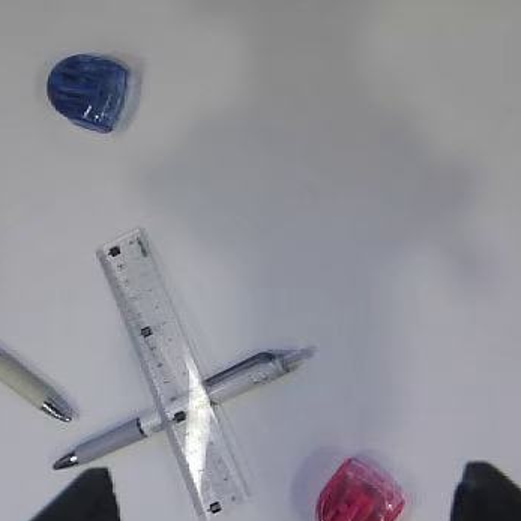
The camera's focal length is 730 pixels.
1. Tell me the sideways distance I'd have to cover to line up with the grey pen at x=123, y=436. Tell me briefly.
For the grey pen at x=123, y=436: 7.9 centimeters to the left.
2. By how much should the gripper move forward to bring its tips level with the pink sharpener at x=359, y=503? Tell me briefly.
Close to 19.5 centimeters.
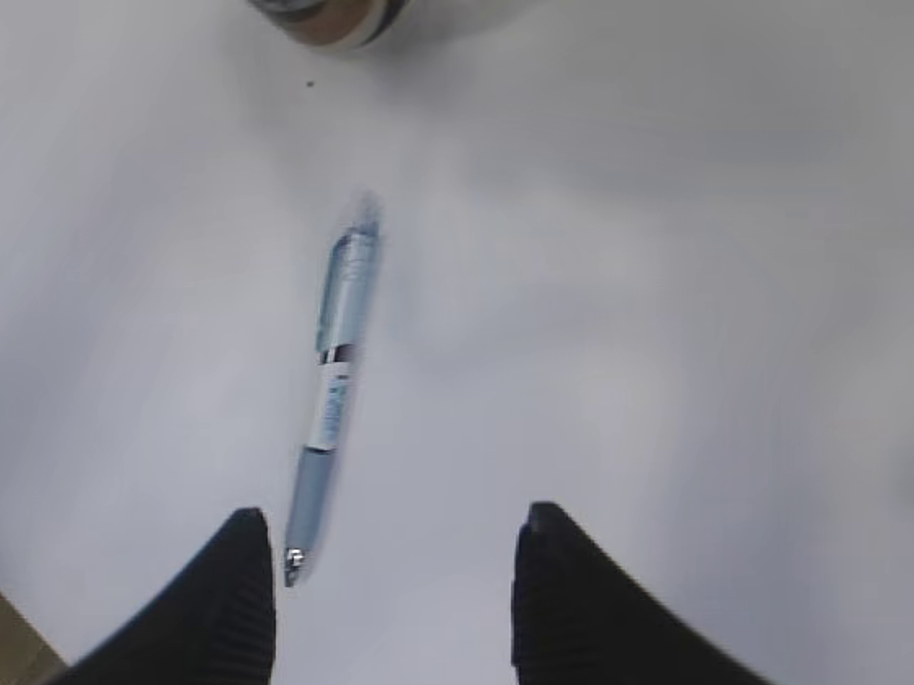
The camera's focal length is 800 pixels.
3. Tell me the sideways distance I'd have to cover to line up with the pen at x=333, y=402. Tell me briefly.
For the pen at x=333, y=402: 1.7 centimeters to the left.
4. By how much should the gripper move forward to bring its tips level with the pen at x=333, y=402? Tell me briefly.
Close to 16.3 centimeters.
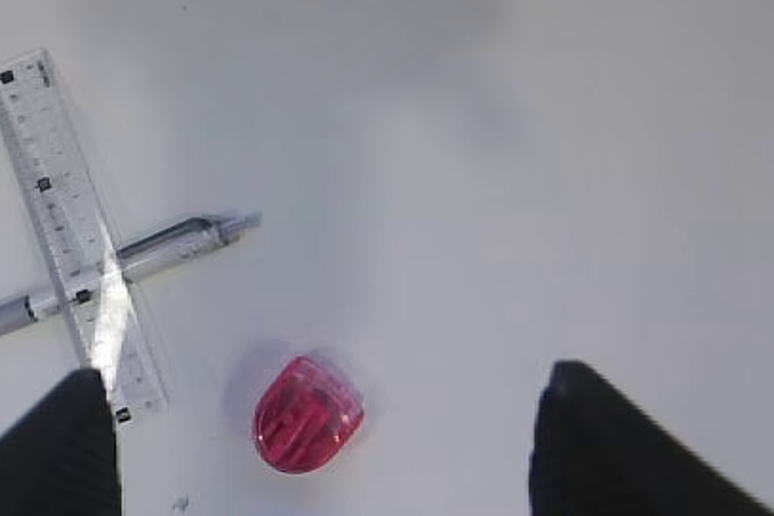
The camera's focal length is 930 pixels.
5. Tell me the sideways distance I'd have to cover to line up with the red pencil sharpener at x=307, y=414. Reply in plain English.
For the red pencil sharpener at x=307, y=414: 0.1 centimeters to the left.
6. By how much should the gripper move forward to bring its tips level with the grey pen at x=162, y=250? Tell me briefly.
Close to 23.8 centimeters.
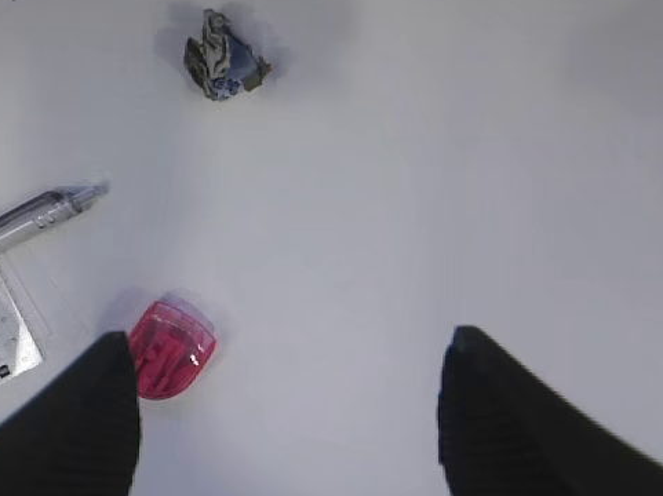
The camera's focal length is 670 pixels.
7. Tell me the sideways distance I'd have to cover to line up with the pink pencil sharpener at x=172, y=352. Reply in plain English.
For the pink pencil sharpener at x=172, y=352: 4.9 centimeters to the left.
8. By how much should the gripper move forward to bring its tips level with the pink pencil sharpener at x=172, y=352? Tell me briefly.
Close to 15.7 centimeters.
